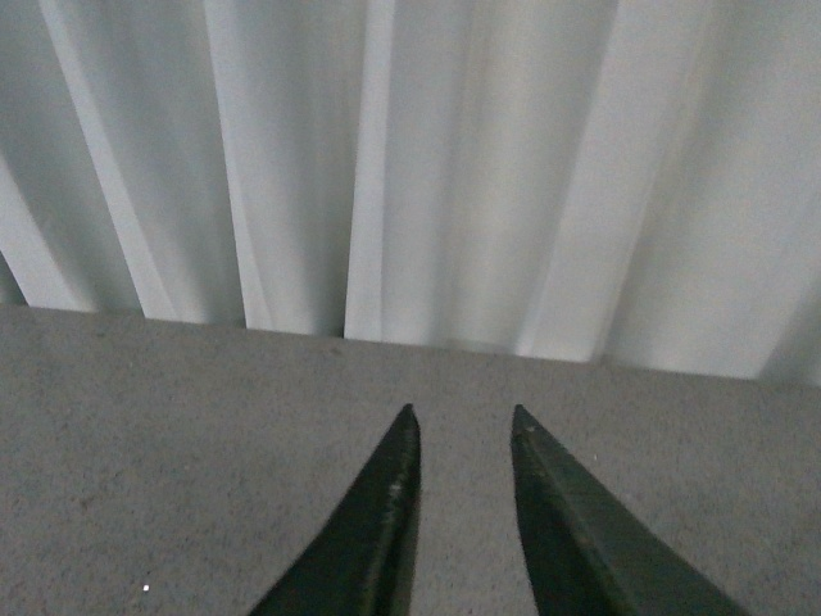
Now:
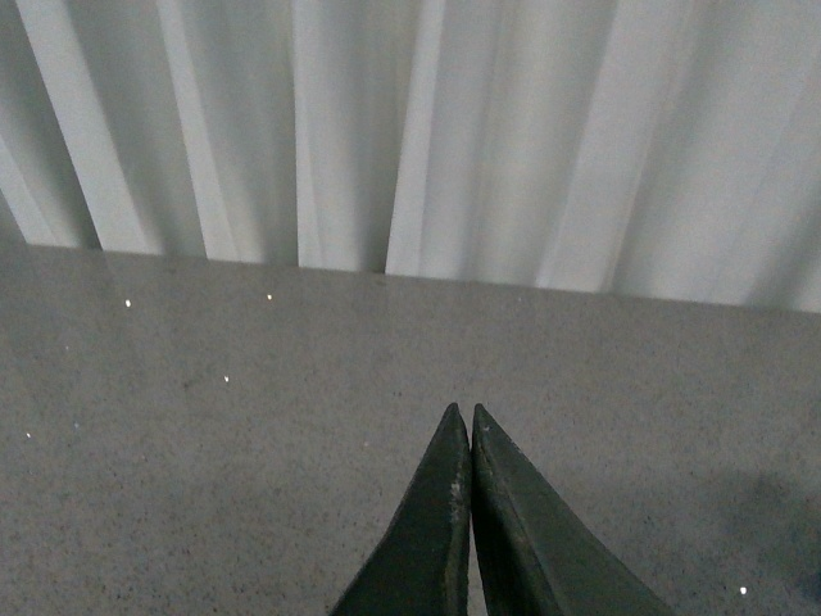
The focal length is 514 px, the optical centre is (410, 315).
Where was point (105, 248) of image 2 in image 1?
[32, 304]
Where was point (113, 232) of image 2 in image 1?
[38, 290]
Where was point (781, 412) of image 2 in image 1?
[808, 544]
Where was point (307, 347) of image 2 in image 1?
[237, 444]
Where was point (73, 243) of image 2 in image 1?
out of view
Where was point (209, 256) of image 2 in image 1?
[147, 315]
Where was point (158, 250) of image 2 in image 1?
[88, 308]
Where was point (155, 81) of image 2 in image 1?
[66, 122]
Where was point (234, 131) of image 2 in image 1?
[159, 181]
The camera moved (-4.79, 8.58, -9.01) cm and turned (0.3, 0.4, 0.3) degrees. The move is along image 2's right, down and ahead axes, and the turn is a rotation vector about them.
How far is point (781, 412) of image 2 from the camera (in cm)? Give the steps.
In image 1: (808, 544)
Lens distortion: small
Without the rotation = (808, 544) rotated by (-0.3, -0.4, -0.3) degrees = (804, 544)
Disparity in y = 544 - 412 = 132 px
Pixels from centre = 544 - 315 = 229 px
Depth = (focal length * move down - pixels from centre * move ahead) / disparity = (514 * 8.58 - 229 * (-9.01)) / 132 = (4410.12 - (-2063.29)) / 132 = 6473.41 / 132 = 49.0 cm
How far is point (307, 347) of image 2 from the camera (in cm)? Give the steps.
In image 1: (237, 444)
Lens distortion: small
Without the rotation = (237, 444) rotated by (-0.3, -0.4, -0.3) degrees = (233, 448)
Disparity in y = 448 - 347 = 101 px
Pixels from centre = 448 - 315 = 133 px
Depth = (focal length * move down - pixels from centre * move ahead) / disparity = (514 * 8.58 - 133 * (-9.01)) / 101 = (4410.12 - (-1198.33)) / 101 = 5608.45 / 101 = 55.5 cm
